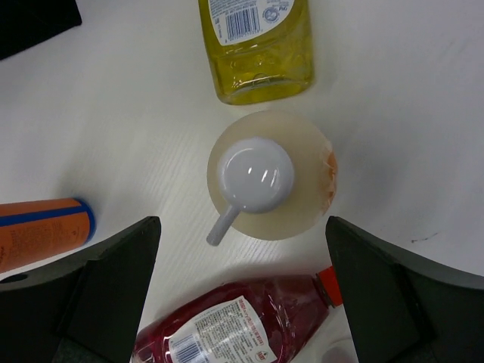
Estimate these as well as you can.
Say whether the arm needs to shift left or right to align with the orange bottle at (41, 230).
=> Left for the orange bottle at (41, 230).
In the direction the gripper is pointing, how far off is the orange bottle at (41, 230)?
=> Close to 2.0 inches.
